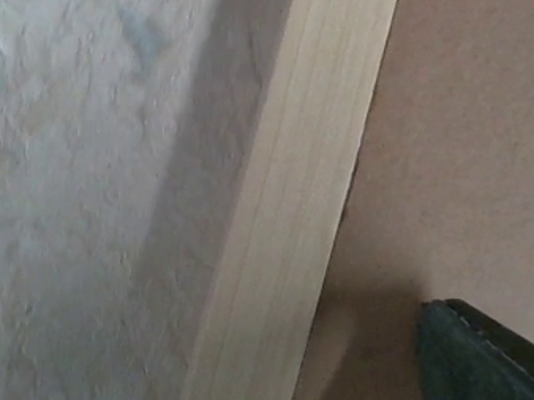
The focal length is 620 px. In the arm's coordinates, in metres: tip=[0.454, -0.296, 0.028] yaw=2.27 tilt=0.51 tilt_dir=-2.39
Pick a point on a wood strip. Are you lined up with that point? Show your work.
Wood strip: at (269, 279)
Spot straight below the gripper: (201, 331)
Error right in the picture ~ 0.011 m
Error up in the picture ~ 0.008 m
Picture right, in the arm's axes = (cos(yaw), sin(yaw)) = (cos(2.27), sin(2.27)) = (-0.644, 0.765)
Picture up, in the arm's axes = (-sin(yaw), cos(yaw)) = (-0.765, -0.644)
Move = error right * picture right + error up * picture up = 0.011 * (-0.644, 0.765) + 0.008 * (-0.765, -0.644) = (-0.013, 0.003) m
Target = tip + move = (0.454, -0.296) + (-0.013, 0.003) = (0.441, -0.293) m
Distance to move = sqrt((-0.013)**2 + 0.003**2) = 0.013 m
Lined up (within 0.02 m)? 0.013 < 0.02, so yes
